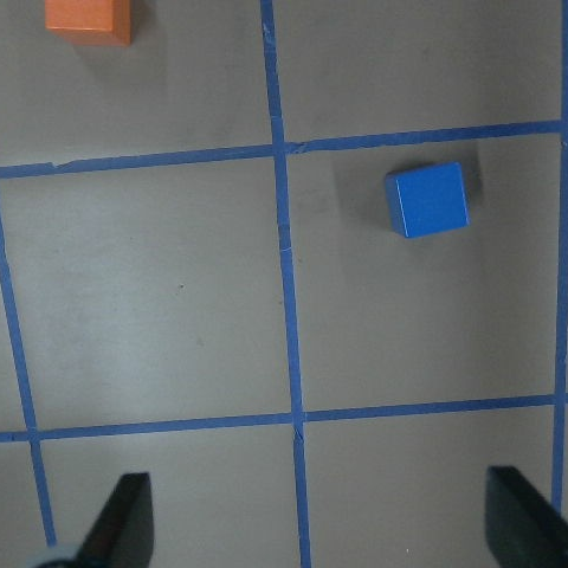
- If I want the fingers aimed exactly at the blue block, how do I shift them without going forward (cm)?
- 10.2 centimetres to the right, 9.9 centimetres up
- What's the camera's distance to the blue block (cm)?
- About 41.6 centimetres
